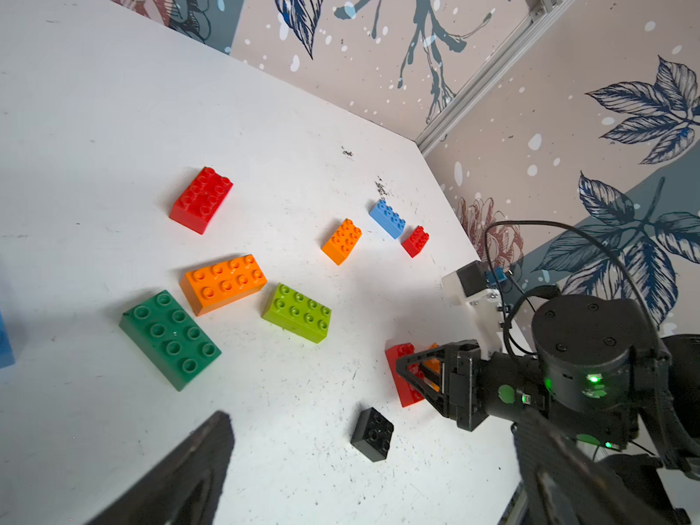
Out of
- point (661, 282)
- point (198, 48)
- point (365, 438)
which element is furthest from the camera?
point (661, 282)

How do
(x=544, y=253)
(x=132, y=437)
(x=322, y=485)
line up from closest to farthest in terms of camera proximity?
(x=132, y=437), (x=322, y=485), (x=544, y=253)

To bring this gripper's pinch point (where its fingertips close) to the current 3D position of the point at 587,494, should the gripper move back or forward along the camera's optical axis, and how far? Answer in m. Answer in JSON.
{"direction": "back", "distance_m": 0.034}

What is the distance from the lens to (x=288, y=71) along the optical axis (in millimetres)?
574

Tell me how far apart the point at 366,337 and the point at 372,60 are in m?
0.555

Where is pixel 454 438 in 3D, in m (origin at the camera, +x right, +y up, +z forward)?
(0.134, -0.208, 0.367)

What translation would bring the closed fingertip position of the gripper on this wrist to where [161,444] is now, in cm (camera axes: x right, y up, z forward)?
(-13.2, -6.5, 11.3)

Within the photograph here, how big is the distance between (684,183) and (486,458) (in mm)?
560

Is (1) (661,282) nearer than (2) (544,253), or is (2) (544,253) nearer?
(1) (661,282)

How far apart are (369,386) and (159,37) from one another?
0.497 m

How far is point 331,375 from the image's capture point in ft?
1.017

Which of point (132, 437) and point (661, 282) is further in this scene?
point (661, 282)

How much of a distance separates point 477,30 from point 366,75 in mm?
280

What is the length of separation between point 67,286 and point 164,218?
0.088 metres

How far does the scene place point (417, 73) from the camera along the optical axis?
2.259ft

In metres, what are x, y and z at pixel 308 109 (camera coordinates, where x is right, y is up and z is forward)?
(-0.076, 0.269, 0.554)

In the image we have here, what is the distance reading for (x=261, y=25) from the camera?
0.498 metres

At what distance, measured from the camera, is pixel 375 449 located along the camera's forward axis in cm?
27.5

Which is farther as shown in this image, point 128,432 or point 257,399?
point 257,399

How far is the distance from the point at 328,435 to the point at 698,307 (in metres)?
0.668

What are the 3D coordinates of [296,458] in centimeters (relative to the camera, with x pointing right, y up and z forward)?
(-4.3, -15.2, 25.1)

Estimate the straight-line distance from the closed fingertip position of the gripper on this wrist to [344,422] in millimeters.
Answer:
219

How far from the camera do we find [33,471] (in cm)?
17.5

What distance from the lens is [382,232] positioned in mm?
501

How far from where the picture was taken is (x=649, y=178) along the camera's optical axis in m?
0.506

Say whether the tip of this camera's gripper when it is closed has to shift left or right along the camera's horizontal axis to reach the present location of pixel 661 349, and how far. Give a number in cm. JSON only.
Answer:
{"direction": "right", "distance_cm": 17.9}

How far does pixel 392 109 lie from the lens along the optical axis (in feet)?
2.464
